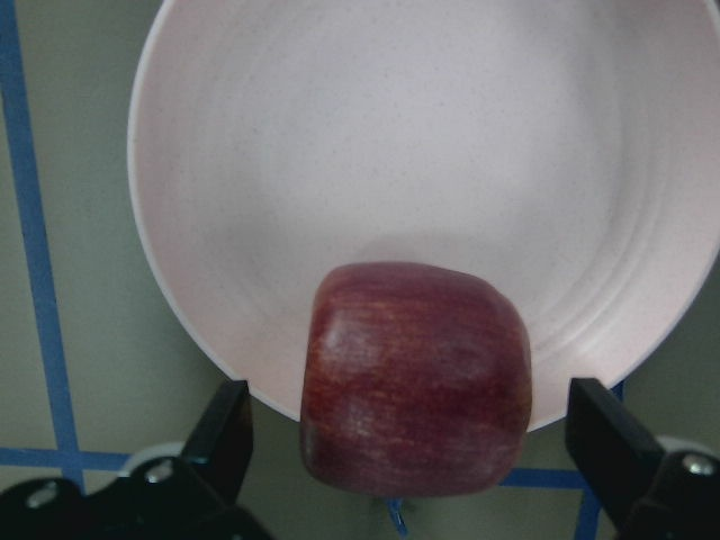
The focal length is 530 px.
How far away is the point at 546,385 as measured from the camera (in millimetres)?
199

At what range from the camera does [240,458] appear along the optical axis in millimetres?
134

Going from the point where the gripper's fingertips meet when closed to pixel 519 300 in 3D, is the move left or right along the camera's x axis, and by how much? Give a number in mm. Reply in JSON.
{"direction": "right", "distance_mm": 48}

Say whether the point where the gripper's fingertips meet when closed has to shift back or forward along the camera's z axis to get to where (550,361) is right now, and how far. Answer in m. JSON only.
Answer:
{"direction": "forward", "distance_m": 0.042}

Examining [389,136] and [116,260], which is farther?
[116,260]

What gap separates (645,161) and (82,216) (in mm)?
212

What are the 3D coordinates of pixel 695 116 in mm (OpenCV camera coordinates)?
(106, -49, 170)

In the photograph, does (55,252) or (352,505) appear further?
(352,505)

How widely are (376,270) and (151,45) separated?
0.10 meters

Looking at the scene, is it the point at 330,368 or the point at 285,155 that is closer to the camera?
the point at 330,368

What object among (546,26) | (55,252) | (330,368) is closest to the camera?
(330,368)

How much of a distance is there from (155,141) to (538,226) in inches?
5.50

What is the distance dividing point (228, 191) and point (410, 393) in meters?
0.10

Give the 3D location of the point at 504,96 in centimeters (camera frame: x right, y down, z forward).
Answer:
(4.8, -6.1, 18.6)

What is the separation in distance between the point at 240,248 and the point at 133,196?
0.137ft

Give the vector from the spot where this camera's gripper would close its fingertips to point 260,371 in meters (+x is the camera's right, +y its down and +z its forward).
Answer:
(-0.052, 0.000, 0.038)

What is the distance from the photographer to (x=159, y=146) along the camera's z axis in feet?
0.58

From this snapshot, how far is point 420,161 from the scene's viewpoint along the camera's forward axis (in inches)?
7.60

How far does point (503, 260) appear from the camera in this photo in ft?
0.67

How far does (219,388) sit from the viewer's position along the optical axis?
0.14m

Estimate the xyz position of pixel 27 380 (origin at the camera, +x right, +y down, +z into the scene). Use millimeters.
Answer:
(-149, 49, 229)

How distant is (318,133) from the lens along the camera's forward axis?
0.19 m

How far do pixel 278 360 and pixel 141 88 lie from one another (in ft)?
0.35

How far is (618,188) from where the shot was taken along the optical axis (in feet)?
0.63

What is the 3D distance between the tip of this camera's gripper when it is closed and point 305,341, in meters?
0.06

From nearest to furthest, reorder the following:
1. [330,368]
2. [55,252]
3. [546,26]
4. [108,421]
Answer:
[330,368] < [546,26] < [55,252] < [108,421]

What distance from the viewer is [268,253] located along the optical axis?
20.1cm
